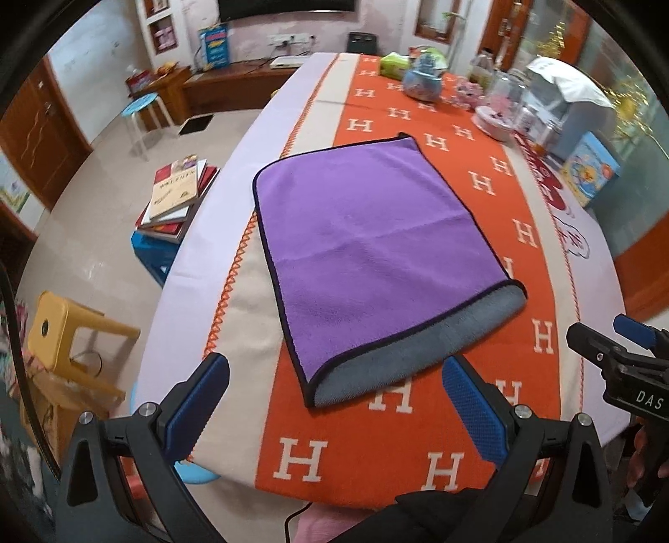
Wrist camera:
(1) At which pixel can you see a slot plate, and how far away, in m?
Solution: I don't see a slot plate.
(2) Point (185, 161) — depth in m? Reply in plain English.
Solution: Approximately 0.622 metres.
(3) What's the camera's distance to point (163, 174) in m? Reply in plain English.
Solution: Roughly 0.603 metres.
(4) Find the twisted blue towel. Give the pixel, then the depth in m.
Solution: I can't answer that: there isn't a twisted blue towel in the photo.
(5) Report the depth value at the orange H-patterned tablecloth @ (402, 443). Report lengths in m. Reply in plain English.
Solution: The camera is 0.213 metres from the orange H-patterned tablecloth @ (402, 443).
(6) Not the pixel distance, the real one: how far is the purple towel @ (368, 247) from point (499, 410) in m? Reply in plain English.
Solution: My estimate is 0.248 metres.
